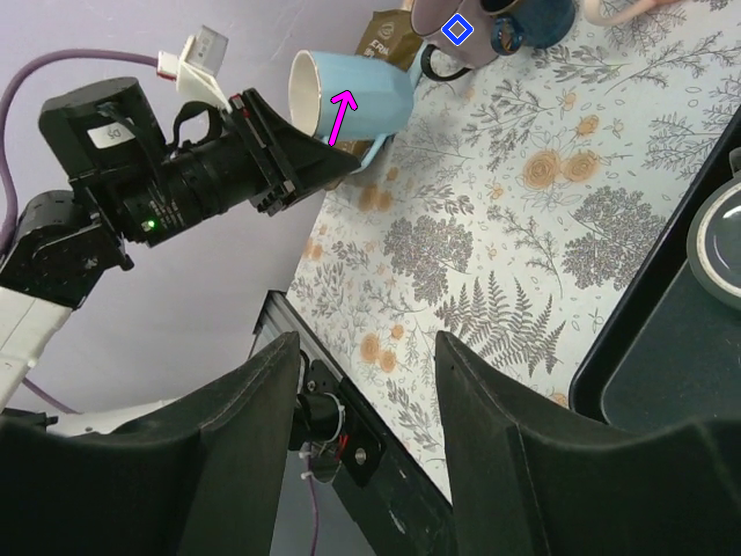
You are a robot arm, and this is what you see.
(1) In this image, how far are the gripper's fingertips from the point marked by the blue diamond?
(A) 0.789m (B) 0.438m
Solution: (B)
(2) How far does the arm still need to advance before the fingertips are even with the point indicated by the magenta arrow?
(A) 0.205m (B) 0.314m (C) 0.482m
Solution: (B)
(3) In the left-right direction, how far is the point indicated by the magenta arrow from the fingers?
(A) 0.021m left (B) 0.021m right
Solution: (A)
